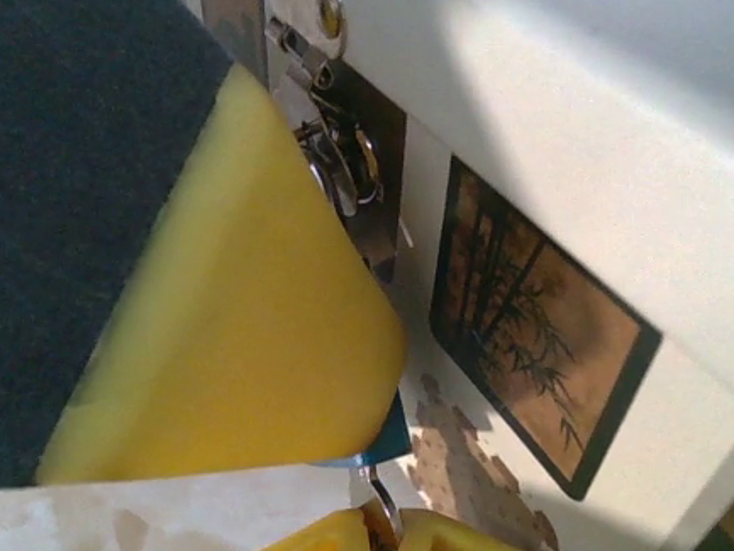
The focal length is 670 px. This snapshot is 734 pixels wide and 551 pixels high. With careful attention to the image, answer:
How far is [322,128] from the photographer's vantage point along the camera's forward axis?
3.27 inches

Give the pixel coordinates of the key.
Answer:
(383,502)

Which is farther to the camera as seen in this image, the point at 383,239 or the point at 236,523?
the point at 236,523

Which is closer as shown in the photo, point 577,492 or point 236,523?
point 577,492

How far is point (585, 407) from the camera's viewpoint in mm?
62

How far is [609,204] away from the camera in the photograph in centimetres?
4.9

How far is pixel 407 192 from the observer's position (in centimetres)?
7.4

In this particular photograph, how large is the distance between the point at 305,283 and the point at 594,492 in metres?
0.04

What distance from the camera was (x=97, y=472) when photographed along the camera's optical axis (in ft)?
0.15

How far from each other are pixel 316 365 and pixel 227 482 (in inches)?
4.18

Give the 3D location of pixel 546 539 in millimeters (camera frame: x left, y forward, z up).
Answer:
(-22, 79, -32)

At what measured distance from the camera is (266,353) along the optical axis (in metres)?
0.06

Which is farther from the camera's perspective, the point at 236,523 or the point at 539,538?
the point at 236,523

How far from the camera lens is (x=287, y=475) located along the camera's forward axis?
0.508 feet

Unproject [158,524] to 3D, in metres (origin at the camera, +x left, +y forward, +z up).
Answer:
(0.048, 0.151, -0.057)

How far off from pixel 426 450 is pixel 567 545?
3.1 cm

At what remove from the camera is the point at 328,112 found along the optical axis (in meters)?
0.08

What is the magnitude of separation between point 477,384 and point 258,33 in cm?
5.5
